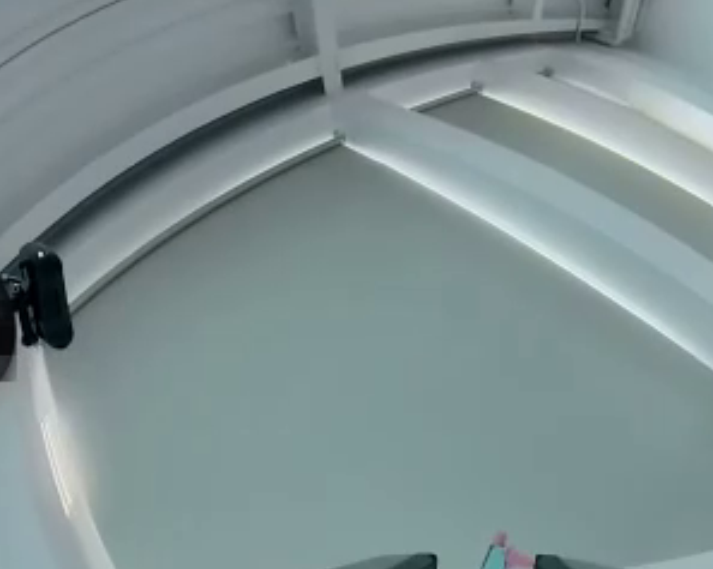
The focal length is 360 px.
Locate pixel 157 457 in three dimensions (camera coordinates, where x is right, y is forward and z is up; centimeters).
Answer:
(-53.6, 86.5, -39.9)

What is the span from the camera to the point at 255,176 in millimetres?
1652

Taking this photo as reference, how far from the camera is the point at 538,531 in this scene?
0.561 meters

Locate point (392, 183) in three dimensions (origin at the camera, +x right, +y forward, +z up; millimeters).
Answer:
(132, 1510, 407)

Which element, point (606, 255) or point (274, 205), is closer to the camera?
point (606, 255)

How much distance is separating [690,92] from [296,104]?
8.259 feet

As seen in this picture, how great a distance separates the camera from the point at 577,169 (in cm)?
147.5

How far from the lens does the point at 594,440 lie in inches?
26.33

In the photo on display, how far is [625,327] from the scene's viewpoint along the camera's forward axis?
0.877m

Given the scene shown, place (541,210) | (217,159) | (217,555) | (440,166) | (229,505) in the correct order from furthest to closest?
(217,159)
(440,166)
(541,210)
(229,505)
(217,555)

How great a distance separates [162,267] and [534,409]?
134.2cm

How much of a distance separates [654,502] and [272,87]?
2028mm

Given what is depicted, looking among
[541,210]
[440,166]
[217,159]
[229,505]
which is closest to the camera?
[229,505]

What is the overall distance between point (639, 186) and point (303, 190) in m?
1.477

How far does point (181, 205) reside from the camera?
4.992ft

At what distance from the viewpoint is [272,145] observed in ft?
5.438

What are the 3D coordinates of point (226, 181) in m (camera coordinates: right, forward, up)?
(-0.542, 1.605, 0.433)

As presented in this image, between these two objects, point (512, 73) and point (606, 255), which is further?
point (512, 73)

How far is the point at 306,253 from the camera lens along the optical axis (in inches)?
50.28

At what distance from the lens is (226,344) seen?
106.7 centimetres

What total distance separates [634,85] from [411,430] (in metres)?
2.634

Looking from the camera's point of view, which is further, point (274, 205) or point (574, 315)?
point (274, 205)

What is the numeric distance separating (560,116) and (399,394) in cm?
184.0
